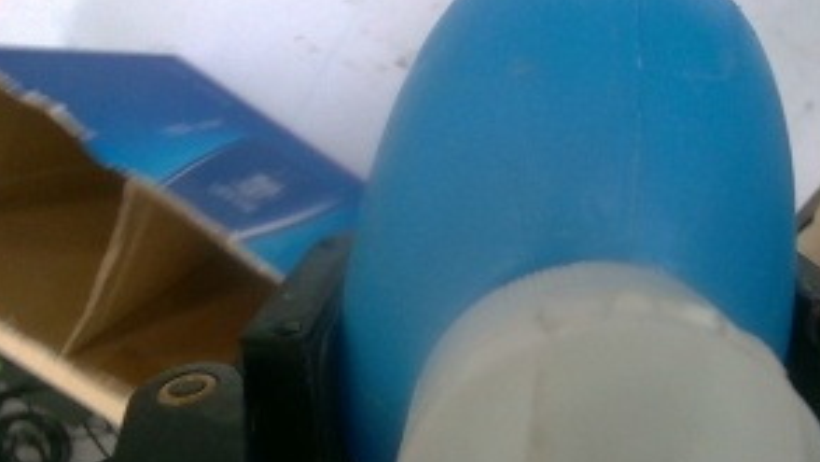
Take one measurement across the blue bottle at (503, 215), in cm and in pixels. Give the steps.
True size ≈ 6.9 cm
Edge pixels: (347, 279), (780, 103)
Size in the image = √((780 - 347)² + (279 - 103)²) = 467 px
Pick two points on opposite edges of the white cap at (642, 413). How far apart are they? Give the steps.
True size ≈ 3.9 cm
Edge pixels: (408, 415), (809, 412)
Size in the image = √((809 - 408)² + (415 - 412)²) = 401 px
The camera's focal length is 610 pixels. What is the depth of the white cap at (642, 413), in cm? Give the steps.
Depth = focal length × true size / size in the image = 610 × 3.9 / 401 = 5.9 cm
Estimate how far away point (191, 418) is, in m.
0.067
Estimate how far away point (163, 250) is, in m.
0.312
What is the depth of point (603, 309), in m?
0.060
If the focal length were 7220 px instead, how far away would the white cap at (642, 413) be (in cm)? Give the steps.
Depth = focal length × true size / size in the image = 7220 × 3.9 / 401 = 70.2 cm
